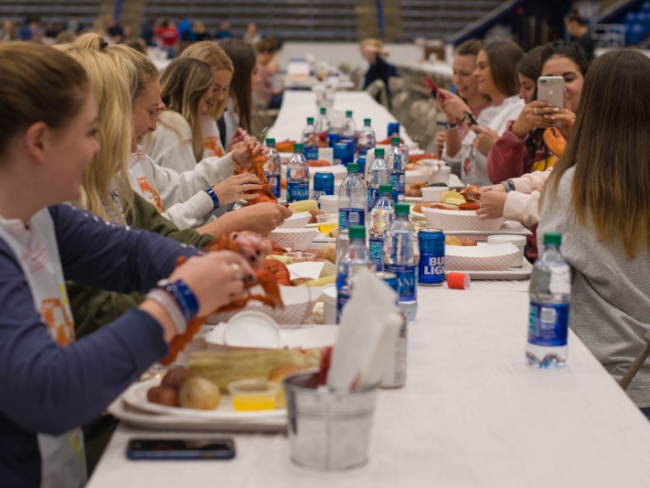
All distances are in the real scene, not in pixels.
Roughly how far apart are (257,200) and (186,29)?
45.0 ft

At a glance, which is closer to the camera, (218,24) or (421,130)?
(421,130)

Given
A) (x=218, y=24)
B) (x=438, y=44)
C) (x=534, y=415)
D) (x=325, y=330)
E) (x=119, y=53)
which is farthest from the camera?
(x=218, y=24)

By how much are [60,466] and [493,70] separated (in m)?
3.97

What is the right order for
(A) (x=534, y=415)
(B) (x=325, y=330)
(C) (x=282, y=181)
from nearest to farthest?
(A) (x=534, y=415)
(B) (x=325, y=330)
(C) (x=282, y=181)

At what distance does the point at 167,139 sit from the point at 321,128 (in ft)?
5.73

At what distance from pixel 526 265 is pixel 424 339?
0.79 metres

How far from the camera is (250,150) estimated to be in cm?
341

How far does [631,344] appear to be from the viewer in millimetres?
2468

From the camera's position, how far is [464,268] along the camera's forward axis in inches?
101

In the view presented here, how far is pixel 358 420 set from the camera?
1.31m

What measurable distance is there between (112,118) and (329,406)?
43.9 inches

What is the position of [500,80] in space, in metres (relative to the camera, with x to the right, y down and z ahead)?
(0.94, -0.87, 5.03)

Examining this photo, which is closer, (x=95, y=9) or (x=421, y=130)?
(x=421, y=130)

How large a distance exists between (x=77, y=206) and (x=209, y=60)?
247 centimetres

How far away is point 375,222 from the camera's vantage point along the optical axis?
9.01 feet

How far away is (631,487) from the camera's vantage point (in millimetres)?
1303

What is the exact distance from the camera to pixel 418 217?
324 centimetres

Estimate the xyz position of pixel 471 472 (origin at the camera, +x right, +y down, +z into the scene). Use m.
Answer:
(0.21, 0.32, 1.34)

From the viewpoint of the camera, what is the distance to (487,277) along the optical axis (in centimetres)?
251

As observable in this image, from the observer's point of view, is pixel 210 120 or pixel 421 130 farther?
pixel 421 130

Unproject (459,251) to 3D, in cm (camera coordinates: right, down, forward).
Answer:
(38, 2, 265)

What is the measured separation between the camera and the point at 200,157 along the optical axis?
438cm
